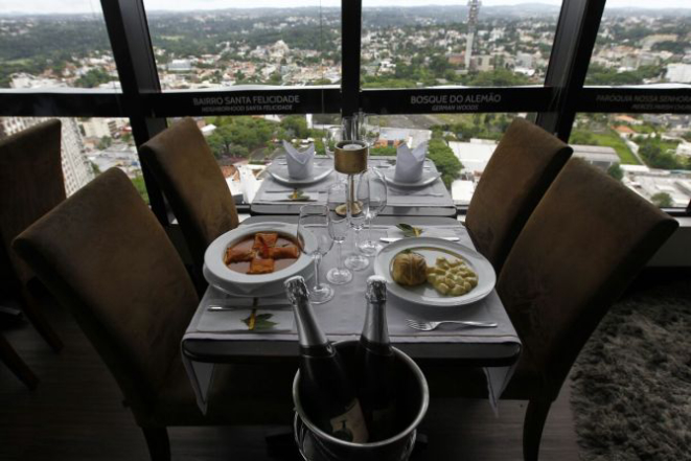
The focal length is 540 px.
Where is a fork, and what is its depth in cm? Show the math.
Pixel: (436, 324)
Edges: (408, 324), (496, 323)
Apparent size = √((496 - 408)² + (324 - 323)²) = 88 px
Actual size ≈ 18.1 cm
Distance = focal length · actual size / apparent size = 540 · 18.1 / 88 = 111.1 cm
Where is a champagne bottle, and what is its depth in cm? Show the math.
Pixel: (324, 375)
Edges: (291, 277), (347, 440)
Apparent size = √((347 - 291)² + (440 - 277)²) = 172 px
Actual size ≈ 24.8 cm
Distance = focal length · actual size / apparent size = 540 · 24.8 / 172 = 77.9 cm
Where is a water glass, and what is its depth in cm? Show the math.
Pixel: (338, 230)
Edges: (337, 181), (340, 284)
Apparent size = √((340 - 337)² + (284 - 181)²) = 103 px
Actual size ≈ 24.3 cm
Distance = focal length · actual size / apparent size = 540 · 24.3 / 103 = 127.4 cm
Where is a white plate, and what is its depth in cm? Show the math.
Pixel: (431, 257)
Edges: (374, 261), (496, 280)
Apparent size = √((496 - 374)² + (280 - 261)²) = 123 px
Actual size ≈ 29.0 cm
Distance = focal length · actual size / apparent size = 540 · 29.0 / 123 = 127.3 cm
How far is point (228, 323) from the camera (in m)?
1.130
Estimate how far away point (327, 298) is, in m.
1.193
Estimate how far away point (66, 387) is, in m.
1.850
